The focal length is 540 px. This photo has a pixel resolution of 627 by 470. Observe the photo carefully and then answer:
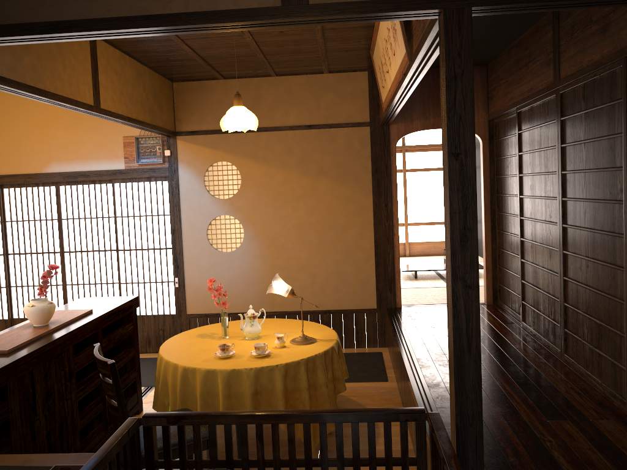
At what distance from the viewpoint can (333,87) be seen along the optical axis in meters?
5.89

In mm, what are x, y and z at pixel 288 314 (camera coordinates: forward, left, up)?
(6064, 277, -1068)

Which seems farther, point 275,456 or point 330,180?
point 330,180

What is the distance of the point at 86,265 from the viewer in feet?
26.9

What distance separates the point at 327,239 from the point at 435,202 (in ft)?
29.0

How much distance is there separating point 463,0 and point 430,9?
0.12 meters

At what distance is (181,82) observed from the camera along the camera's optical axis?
599cm

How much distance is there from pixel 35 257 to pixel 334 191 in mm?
5185

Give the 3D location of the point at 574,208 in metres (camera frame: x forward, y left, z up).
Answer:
(3.77, -1.81, 0.07)

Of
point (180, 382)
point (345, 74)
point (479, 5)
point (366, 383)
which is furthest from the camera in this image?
point (345, 74)

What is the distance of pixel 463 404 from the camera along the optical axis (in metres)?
2.09

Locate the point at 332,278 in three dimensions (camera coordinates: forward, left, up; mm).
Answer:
(6016, -207, -653)

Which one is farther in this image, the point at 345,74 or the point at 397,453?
the point at 345,74

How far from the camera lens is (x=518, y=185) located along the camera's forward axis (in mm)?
4887

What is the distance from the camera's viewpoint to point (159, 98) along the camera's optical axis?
5.55 metres

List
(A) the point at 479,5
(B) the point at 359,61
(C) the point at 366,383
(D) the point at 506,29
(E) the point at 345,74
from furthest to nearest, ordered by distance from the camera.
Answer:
1. (E) the point at 345,74
2. (B) the point at 359,61
3. (C) the point at 366,383
4. (D) the point at 506,29
5. (A) the point at 479,5

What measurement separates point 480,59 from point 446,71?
151 inches

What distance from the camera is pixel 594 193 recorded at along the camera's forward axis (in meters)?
3.45

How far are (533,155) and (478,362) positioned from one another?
2940 mm

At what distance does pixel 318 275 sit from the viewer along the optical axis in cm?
602

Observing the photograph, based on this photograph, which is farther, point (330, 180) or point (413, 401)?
point (330, 180)

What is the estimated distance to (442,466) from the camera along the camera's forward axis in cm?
183

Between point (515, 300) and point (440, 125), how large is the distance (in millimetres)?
1975
